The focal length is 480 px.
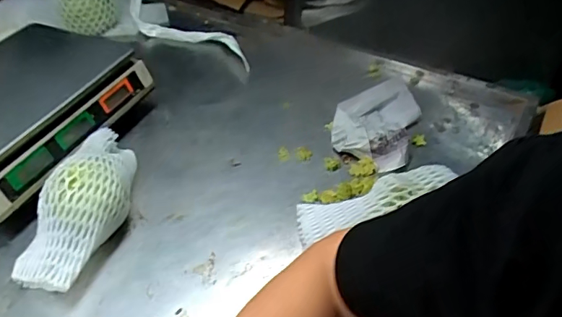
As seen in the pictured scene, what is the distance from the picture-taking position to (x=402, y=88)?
80.9 centimetres

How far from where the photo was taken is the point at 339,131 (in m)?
0.748

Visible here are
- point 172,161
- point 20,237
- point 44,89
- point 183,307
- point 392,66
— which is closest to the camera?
point 183,307

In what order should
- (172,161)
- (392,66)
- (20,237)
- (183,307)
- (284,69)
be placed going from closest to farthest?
(183,307) → (20,237) → (172,161) → (392,66) → (284,69)

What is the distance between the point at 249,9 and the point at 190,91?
53.5 centimetres

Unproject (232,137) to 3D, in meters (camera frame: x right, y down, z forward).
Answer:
(-0.078, -0.034, 0.768)

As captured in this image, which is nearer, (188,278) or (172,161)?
(188,278)

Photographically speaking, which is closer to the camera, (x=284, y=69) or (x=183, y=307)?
(x=183, y=307)

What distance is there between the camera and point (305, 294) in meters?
0.361

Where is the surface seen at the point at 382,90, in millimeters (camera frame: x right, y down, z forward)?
(170, -114, 803)

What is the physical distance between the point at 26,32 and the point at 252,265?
542mm

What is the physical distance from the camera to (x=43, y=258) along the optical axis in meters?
0.551

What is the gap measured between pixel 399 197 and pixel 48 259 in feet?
1.339

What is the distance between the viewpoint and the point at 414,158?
28.10 inches

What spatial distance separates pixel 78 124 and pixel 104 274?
0.222 m

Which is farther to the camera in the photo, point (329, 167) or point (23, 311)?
point (329, 167)

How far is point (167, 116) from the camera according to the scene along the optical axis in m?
0.779

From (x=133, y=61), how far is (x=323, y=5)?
61.2cm

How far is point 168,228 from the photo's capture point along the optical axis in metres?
0.640

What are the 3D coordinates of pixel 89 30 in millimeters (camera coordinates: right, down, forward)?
(-399, -267, 999)

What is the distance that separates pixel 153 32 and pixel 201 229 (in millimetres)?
546

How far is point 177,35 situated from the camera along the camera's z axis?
1.006m

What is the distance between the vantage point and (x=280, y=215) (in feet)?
2.146
